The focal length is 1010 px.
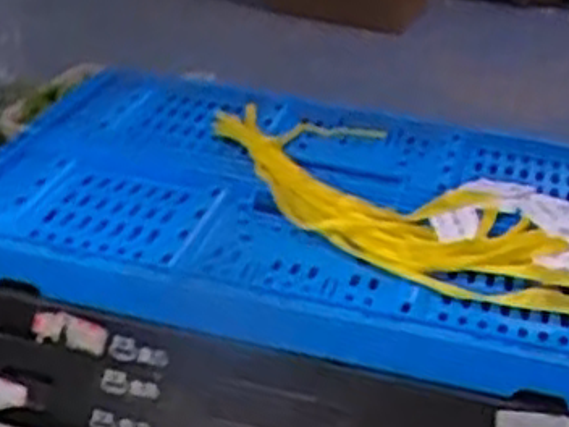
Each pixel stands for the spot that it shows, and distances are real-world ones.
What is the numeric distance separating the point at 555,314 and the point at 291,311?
182 mm

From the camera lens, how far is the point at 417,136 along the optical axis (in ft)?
2.912

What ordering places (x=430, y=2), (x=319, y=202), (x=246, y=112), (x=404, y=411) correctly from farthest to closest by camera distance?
(x=430, y=2) → (x=246, y=112) → (x=319, y=202) → (x=404, y=411)

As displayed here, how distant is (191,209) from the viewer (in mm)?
800

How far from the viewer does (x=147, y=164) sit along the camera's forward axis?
33.81 inches

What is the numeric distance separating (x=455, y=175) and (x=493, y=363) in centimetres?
23.0

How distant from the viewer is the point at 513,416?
0.672 metres

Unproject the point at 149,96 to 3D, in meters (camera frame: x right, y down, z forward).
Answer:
(-0.130, -0.113, 0.976)

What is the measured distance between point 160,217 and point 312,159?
5.64 inches

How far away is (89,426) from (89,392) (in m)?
0.031

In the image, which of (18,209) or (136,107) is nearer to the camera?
(18,209)

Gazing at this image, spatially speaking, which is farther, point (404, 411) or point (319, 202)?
point (319, 202)

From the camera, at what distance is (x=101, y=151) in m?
0.881

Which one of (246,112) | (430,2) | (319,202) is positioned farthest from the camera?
(430,2)

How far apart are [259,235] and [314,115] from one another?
0.664ft

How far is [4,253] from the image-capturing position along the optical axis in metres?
0.733

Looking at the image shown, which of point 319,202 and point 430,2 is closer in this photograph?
point 319,202

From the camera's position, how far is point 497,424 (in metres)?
0.680

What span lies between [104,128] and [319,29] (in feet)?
4.999

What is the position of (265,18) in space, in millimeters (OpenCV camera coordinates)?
(-46, -482, 2499)

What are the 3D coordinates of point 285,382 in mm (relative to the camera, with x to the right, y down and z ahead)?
(1, 121, 717)

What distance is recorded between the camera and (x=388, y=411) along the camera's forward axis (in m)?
0.702

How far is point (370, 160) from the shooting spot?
86.5cm
